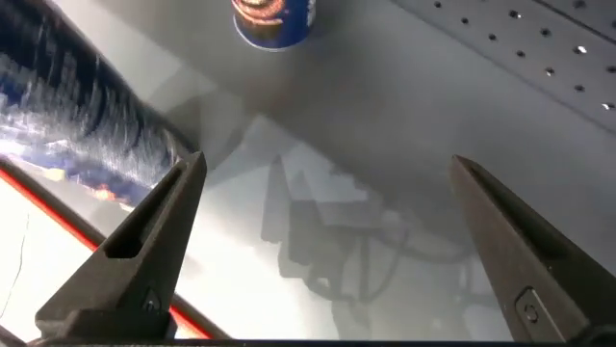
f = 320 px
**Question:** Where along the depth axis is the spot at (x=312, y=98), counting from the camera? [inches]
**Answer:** 10.7

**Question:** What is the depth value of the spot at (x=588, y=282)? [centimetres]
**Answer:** 6.9

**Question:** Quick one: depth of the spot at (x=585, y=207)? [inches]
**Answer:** 10.0

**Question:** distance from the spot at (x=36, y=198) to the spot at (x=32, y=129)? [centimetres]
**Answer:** 19.0

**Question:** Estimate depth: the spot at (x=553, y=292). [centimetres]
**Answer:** 7.0

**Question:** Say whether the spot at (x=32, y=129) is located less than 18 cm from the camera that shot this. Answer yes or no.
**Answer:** Yes

